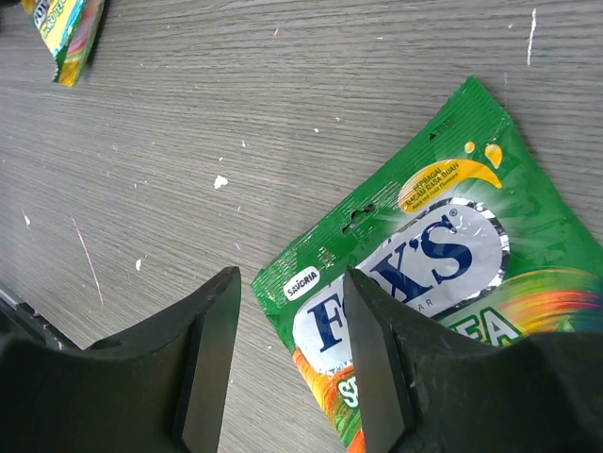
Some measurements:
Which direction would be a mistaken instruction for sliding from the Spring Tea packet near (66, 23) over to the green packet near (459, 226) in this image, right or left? left
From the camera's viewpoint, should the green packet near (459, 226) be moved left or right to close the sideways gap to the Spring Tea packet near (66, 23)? left
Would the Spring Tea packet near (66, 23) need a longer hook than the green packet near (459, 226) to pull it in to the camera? yes
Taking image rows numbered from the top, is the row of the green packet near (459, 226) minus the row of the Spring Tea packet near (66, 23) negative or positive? positive
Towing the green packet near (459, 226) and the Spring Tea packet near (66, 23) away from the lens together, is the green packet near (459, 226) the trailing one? yes
